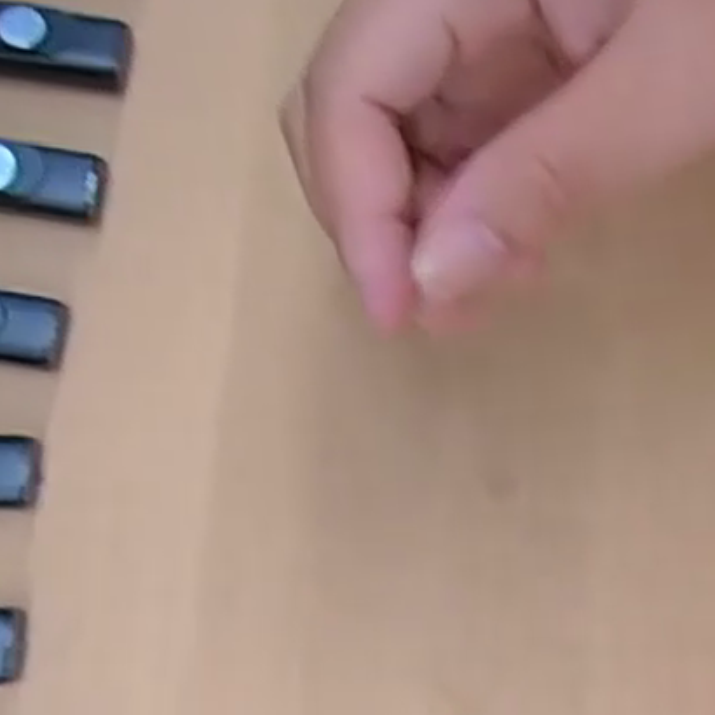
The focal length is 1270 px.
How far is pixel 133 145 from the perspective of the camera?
297mm

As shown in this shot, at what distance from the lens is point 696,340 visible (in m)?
0.274

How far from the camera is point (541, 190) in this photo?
20.8 cm

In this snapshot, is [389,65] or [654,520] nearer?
[389,65]

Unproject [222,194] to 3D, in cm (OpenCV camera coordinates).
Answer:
(-3.1, -3.8, 29.7)

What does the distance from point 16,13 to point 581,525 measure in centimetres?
16.9

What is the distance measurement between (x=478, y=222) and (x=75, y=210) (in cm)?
11.2

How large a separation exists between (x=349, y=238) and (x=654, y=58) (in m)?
0.059

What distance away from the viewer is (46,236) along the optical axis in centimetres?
28.9

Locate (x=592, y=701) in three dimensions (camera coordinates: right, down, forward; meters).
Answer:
(0.049, 0.072, 0.264)

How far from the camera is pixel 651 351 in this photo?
27.4 cm

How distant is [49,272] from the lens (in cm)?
28.7

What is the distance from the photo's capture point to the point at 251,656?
0.884 ft

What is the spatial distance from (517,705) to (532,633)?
0.59 inches

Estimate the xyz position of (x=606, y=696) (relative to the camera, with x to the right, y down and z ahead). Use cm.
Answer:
(5.2, 7.1, 26.5)

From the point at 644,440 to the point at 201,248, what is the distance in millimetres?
108

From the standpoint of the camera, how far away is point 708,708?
0.860ft

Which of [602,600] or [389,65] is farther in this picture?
[602,600]

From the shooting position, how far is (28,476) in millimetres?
276

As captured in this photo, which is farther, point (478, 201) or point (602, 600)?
point (602, 600)

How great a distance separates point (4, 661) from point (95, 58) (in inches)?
5.24
